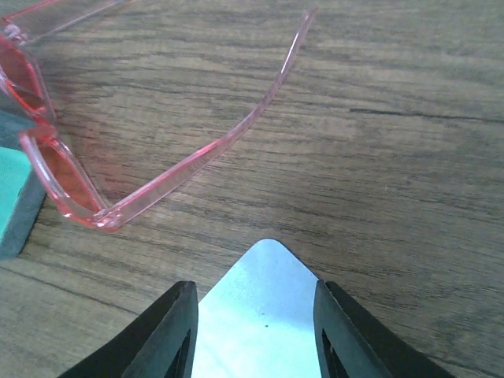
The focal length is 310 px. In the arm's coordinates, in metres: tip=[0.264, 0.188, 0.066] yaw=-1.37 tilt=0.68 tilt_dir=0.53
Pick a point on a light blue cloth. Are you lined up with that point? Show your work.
Light blue cloth: pixel (260, 315)
Going straight down, the gripper lands at: (283, 283)
Gap right in the picture ≈ -0.011 m
Gap up in the picture ≈ -0.015 m
Picture right, in the arm's axes = (cos(yaw), sin(yaw)) = (cos(-1.37), sin(-1.37)) = (0.199, -0.980)
Picture up, in the arm's axes = (-sin(yaw), cos(yaw)) = (0.980, 0.199)
Move = gap right * picture right + gap up * picture up = -0.011 * (0.199, -0.980) + (-0.015) * (0.980, 0.199) = (-0.017, 0.008) m
Target = tip + move = (0.264, 0.188) + (-0.017, 0.008) = (0.247, 0.196) m
Distance to move = sqrt((-0.017)^2 + 0.008^2) = 0.019 m
Lined up (within 0.02 m)? 0.019 < 0.02, so yes
